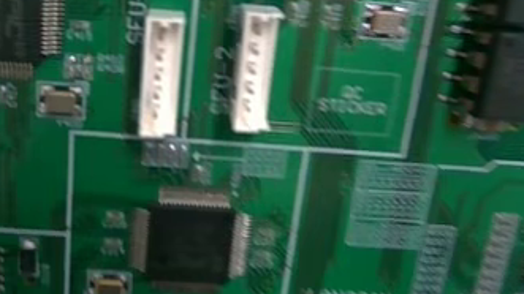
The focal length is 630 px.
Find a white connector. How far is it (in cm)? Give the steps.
Pixel: (258, 35)
Edges: (249, 131), (262, 7)
Size in the image = √((262 − 249)² + (131 − 7)²) = 125 px
Real size ≈ 1.3 cm
Distance from the camera = focal length × real size / size in the image = 630 × 1.3 / 125 = 6.6 cm
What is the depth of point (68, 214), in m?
0.071
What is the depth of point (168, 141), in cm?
6.9
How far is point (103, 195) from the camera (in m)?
0.071
